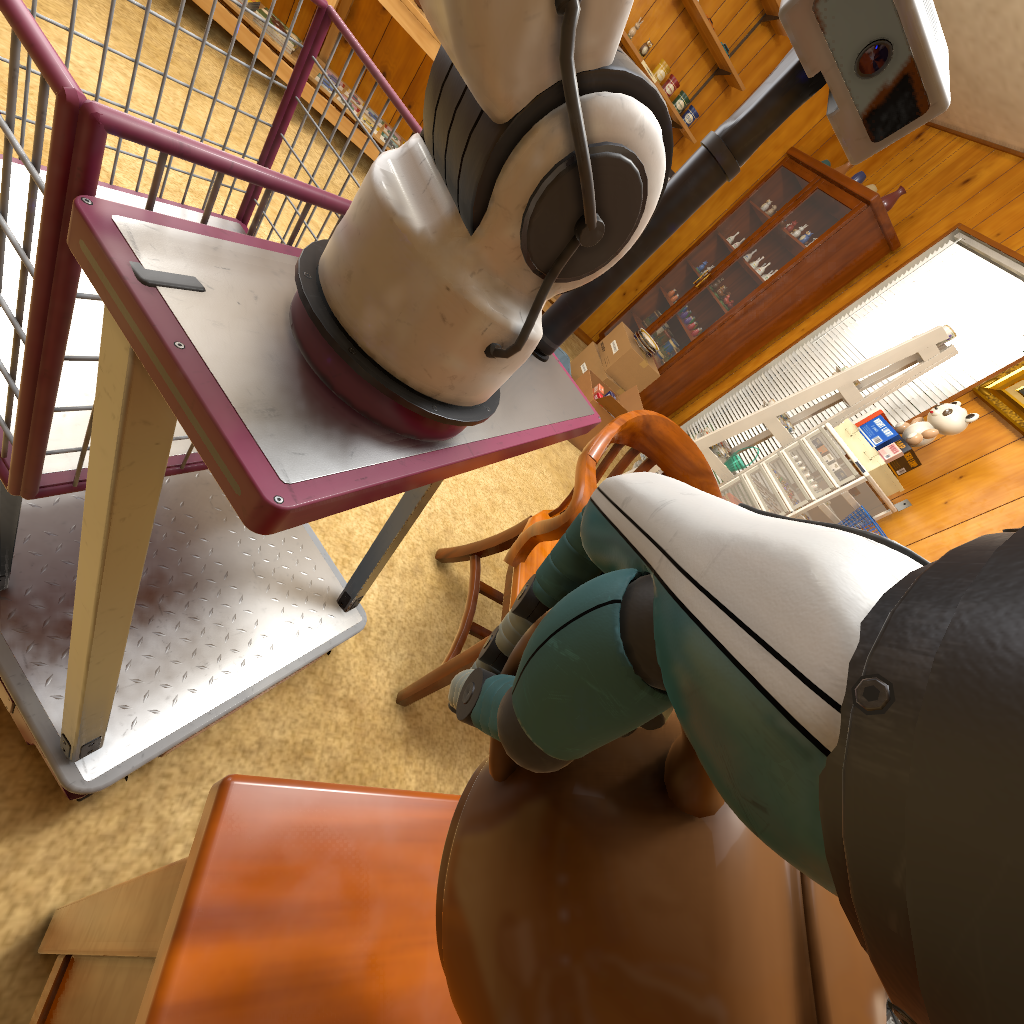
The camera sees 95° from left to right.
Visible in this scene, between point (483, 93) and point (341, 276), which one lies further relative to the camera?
point (341, 276)

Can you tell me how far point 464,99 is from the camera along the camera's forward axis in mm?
238

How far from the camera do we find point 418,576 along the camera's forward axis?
1.427 metres

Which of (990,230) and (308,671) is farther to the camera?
(990,230)

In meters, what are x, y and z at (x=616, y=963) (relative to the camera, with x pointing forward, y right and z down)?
(0.115, 0.026, 0.111)

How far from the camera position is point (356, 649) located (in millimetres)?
1164

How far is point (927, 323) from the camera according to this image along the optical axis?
245.4 cm

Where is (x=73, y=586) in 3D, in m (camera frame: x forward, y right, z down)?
(0.735, -0.694, 0.118)

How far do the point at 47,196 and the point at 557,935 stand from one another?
1.450ft

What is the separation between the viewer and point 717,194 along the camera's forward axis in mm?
3375

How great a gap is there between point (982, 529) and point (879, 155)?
2.734 meters

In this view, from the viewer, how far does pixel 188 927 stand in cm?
21.1

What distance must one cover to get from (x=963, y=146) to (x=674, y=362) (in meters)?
1.889

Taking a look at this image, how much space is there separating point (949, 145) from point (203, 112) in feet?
13.053

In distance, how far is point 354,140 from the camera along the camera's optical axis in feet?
8.406

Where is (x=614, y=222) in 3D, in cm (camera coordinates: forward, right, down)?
(26.2, 5.8, -16.3)

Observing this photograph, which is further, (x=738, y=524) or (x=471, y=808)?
(x=471, y=808)

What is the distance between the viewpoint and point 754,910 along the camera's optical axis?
0.384 feet

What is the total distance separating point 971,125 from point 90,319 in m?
4.143

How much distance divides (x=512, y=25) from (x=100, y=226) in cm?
24.4

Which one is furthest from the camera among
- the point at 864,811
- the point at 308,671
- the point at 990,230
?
the point at 990,230

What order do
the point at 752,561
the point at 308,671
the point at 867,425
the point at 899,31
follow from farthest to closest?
the point at 867,425 > the point at 308,671 > the point at 899,31 > the point at 752,561

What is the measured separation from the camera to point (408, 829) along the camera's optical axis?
29.6cm
